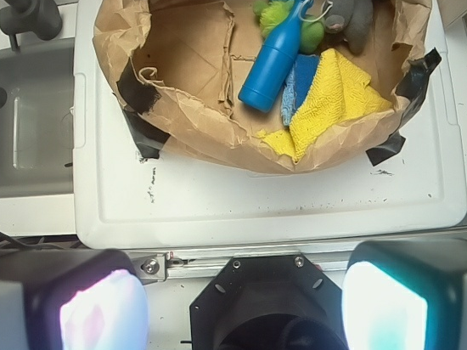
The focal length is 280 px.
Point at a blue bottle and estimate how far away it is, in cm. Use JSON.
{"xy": [276, 58], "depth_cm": 24.9}
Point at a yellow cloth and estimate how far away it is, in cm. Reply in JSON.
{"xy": [342, 95], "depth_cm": 24.7}
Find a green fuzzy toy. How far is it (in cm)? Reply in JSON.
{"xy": [272, 14], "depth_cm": 26.4}
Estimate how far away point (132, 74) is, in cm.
16.5
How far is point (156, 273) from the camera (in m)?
0.279
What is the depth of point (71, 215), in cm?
31.0
